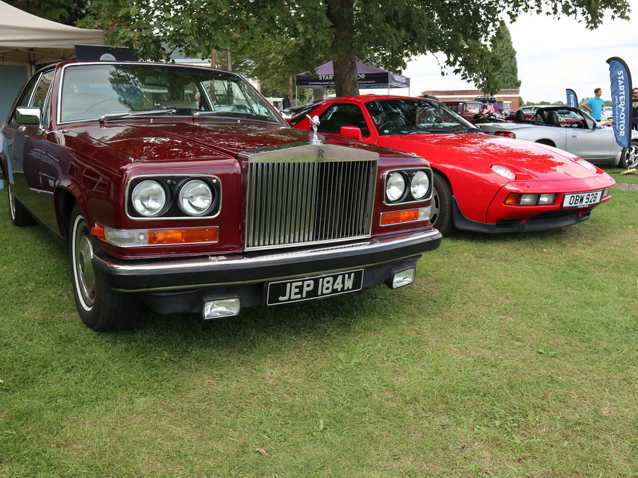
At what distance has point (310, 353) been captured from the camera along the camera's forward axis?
125 inches

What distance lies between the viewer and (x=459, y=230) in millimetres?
5911

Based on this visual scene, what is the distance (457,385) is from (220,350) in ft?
4.16

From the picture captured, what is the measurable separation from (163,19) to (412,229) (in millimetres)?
5678

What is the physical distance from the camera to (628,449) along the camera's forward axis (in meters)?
2.33

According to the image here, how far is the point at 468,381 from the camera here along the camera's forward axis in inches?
112

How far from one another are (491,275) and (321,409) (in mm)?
2445

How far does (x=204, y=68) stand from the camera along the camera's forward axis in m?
4.46

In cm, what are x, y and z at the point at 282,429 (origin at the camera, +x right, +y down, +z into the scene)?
(-16, 81, 243)

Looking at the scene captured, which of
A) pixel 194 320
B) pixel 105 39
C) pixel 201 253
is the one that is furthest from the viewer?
pixel 105 39

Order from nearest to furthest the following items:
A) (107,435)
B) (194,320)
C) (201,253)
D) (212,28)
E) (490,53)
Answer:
(107,435) < (201,253) < (194,320) < (212,28) < (490,53)

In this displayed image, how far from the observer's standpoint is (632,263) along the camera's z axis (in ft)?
16.1

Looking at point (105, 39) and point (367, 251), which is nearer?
point (367, 251)

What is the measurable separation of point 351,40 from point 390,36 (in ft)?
2.48

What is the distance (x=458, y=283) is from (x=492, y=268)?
0.55m

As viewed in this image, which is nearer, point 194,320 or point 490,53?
point 194,320

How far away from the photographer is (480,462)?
223 cm

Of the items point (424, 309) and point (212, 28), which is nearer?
point (424, 309)

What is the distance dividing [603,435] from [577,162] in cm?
409

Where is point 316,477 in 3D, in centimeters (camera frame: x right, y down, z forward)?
(-1, 88, 212)

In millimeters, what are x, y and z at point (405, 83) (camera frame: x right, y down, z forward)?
(3533, -6370, 23543)

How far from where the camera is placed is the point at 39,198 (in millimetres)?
4210

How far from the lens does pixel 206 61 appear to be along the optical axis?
31.4ft
